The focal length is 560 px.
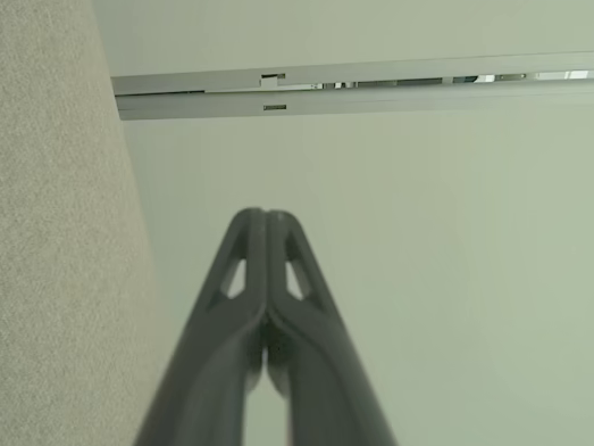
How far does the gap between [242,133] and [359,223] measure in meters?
0.227

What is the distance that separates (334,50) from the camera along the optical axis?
720mm

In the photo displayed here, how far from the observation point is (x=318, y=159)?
31.79 inches

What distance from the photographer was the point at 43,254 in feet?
0.970

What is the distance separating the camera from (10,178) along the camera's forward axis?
0.262 metres

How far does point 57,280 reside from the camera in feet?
1.025

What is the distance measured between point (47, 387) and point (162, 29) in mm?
529

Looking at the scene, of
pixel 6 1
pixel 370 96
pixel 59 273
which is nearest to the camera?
pixel 6 1

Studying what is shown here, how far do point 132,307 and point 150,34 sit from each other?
0.406m

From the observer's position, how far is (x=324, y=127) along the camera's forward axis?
2.555 feet

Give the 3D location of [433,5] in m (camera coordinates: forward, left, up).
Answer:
(0.698, -0.169, 0.271)

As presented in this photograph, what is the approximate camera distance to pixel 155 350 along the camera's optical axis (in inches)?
20.47

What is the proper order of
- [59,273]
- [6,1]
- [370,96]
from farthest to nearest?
1. [370,96]
2. [59,273]
3. [6,1]

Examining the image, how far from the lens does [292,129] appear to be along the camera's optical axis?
0.781 m

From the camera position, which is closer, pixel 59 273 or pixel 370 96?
pixel 59 273

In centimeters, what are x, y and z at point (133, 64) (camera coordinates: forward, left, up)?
(72.6, 22.0, 21.4)

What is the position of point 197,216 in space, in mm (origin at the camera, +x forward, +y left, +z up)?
(871, 158, 10)

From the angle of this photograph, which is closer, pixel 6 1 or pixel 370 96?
pixel 6 1

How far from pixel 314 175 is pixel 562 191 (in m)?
0.358

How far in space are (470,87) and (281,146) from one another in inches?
10.44

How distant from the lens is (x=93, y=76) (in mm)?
379

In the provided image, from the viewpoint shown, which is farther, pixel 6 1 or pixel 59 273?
pixel 59 273

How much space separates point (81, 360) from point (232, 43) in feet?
1.615
